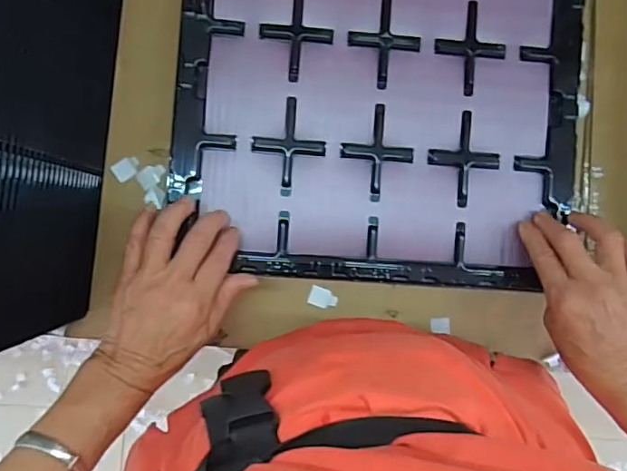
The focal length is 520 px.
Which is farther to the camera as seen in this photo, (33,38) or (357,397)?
(33,38)

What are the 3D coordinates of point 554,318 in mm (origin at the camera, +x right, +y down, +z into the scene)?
(196, 67, 420)

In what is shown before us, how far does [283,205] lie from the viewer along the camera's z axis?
18.82 inches

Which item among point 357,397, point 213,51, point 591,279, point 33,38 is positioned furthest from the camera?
point 213,51

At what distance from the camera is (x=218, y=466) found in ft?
0.939

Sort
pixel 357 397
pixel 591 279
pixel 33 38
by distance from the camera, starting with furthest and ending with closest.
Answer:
pixel 591 279
pixel 33 38
pixel 357 397

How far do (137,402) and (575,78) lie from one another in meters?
0.473

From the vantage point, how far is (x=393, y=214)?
1.568 feet

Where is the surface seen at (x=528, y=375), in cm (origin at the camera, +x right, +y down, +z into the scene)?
(18.1, 11.6, 43.7)

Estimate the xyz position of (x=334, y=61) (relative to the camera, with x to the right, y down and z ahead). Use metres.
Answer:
(0.021, -0.163, 0.475)

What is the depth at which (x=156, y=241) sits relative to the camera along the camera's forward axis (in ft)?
1.361

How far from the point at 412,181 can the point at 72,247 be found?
12.11 inches

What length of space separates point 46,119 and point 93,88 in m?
0.086

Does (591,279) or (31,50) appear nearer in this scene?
(31,50)

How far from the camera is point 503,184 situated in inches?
18.99

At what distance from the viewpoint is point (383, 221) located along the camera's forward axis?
1.567 feet

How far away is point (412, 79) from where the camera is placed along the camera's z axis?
0.476 metres

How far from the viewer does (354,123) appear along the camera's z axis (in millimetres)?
477

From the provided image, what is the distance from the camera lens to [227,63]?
473mm

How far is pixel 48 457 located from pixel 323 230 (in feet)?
0.872

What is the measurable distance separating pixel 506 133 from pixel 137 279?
35.2 centimetres

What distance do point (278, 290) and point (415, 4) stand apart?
0.991 ft

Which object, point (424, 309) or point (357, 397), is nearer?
point (357, 397)
